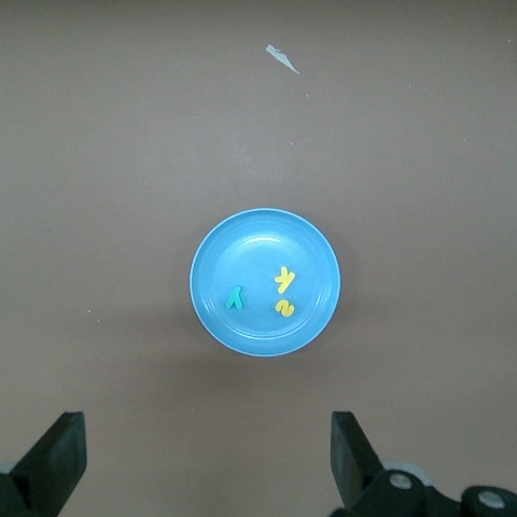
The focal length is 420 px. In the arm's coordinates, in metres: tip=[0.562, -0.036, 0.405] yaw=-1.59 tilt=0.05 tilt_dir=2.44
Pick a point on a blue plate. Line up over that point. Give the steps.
Blue plate: at (265, 275)
Where the gripper would land: (238, 270)
Error right in the image ≈ 0.036 m
Error up in the image ≈ -0.006 m
Image right, in the arm's axes = (cos(yaw), sin(yaw)) = (cos(-1.59), sin(-1.59)) = (-0.019, -1.000)
Image up, in the arm's axes = (-sin(yaw), cos(yaw)) = (1.000, -0.019)
Move = error right · image right + error up · image up = 0.036 · (-0.019, -1.000) + (-0.006) · (1.000, -0.019) = (-0.007, -0.036) m
Target = tip + move = (0.562, -0.036) + (-0.007, -0.036) = (0.555, -0.072) m
Distance to move = √((-0.007)² + (-0.036)²) = 0.037 m
Lined up to begin with (within 0.02 m)? 0.037 ≥ 0.02, so no
